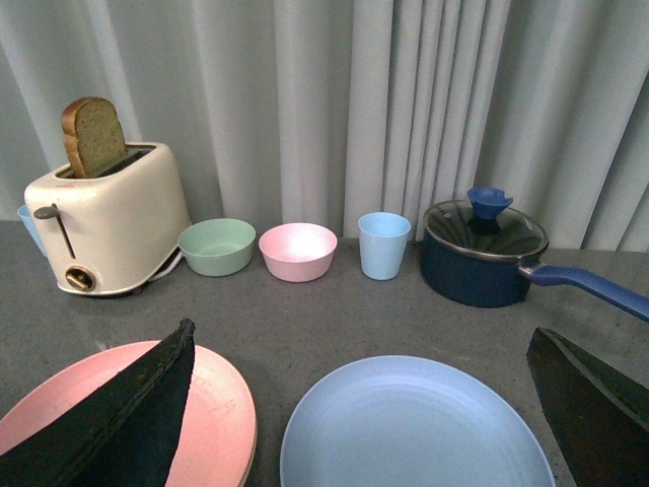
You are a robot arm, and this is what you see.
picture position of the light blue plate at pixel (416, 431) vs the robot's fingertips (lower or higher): lower
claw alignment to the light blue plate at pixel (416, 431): right: 78 mm, down: 269 mm
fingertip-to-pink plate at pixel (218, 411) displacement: left: 111 mm, down: 259 mm, forward: 180 mm
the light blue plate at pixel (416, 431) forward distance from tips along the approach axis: 166 mm
